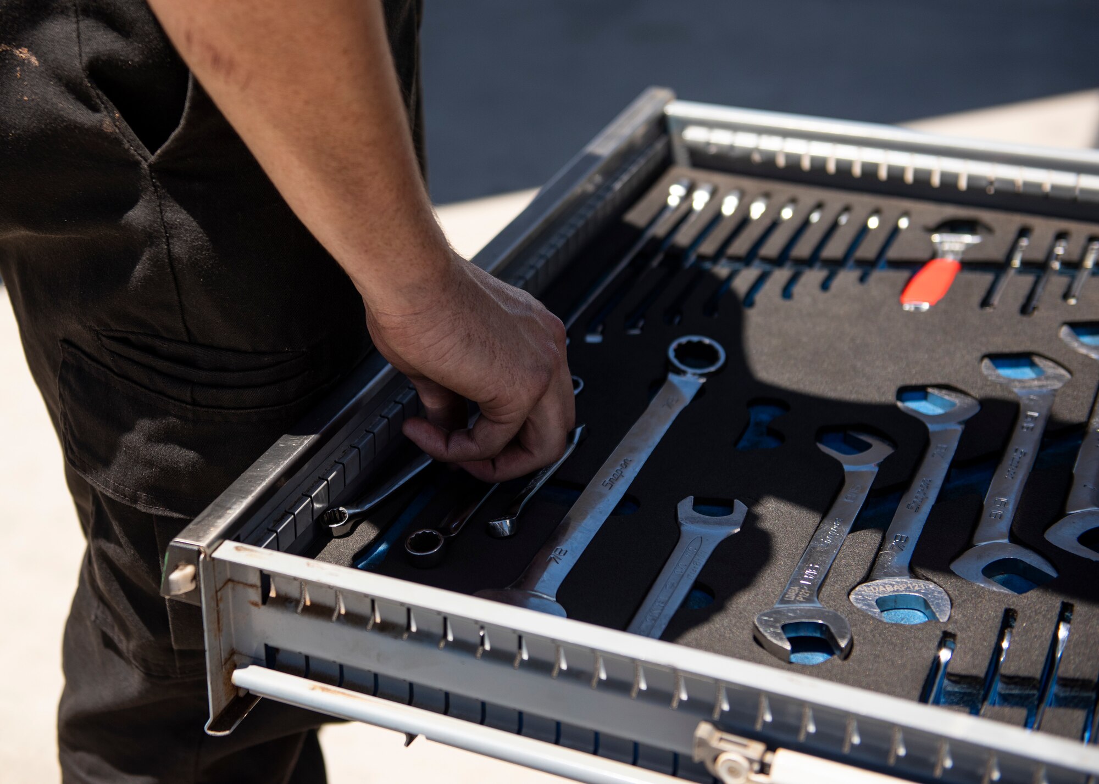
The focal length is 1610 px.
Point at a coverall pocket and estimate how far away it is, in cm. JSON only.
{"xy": [175, 419], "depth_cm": 108.4}
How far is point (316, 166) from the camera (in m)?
0.91
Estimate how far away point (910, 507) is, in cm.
102.8
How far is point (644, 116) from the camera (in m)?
1.41
